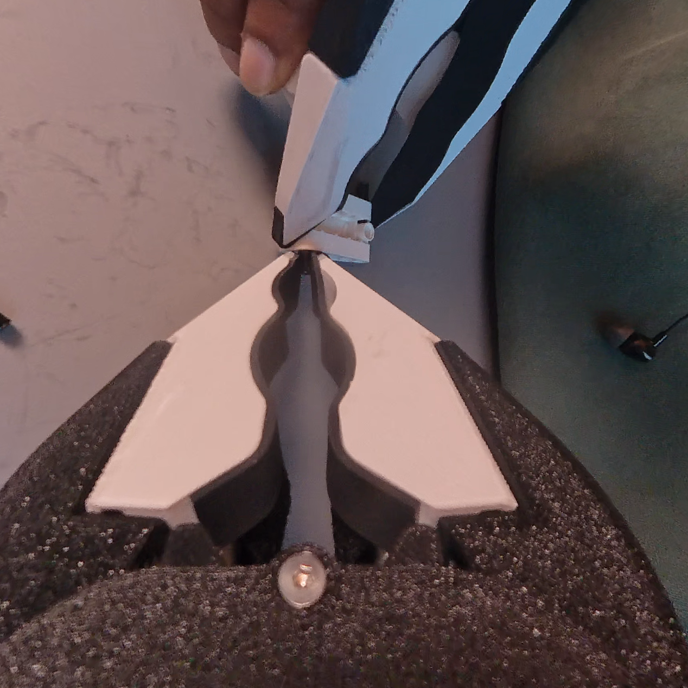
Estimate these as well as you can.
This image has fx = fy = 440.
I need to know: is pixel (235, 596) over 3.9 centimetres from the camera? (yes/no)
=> yes
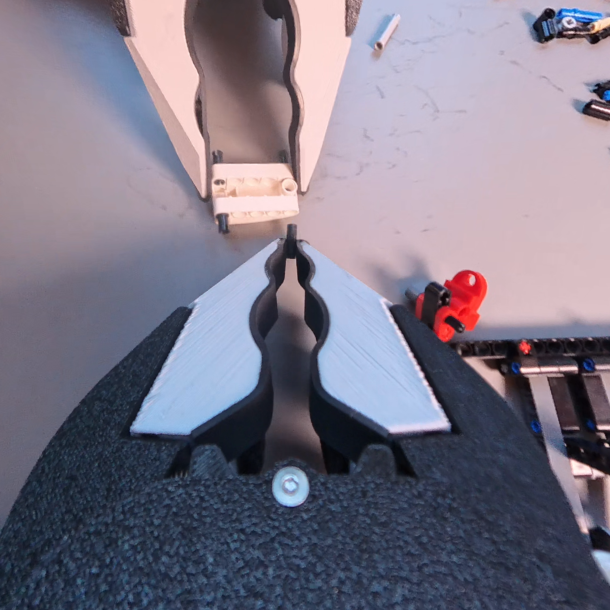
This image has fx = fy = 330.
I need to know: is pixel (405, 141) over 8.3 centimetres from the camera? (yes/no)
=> yes
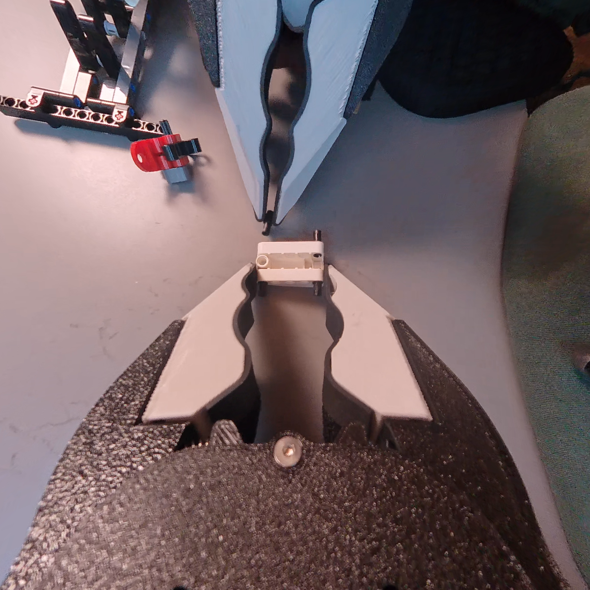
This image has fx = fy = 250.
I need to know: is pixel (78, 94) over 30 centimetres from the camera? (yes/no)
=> no
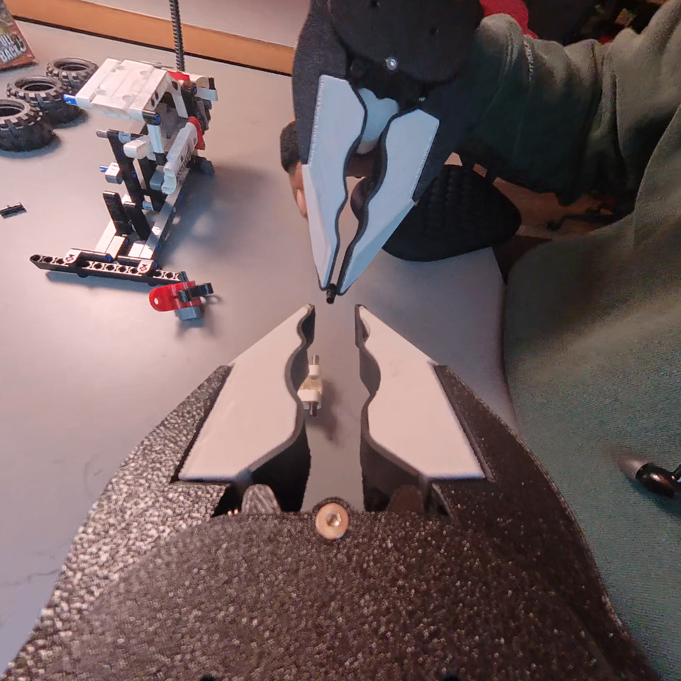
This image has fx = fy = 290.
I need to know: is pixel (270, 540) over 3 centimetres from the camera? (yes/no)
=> yes
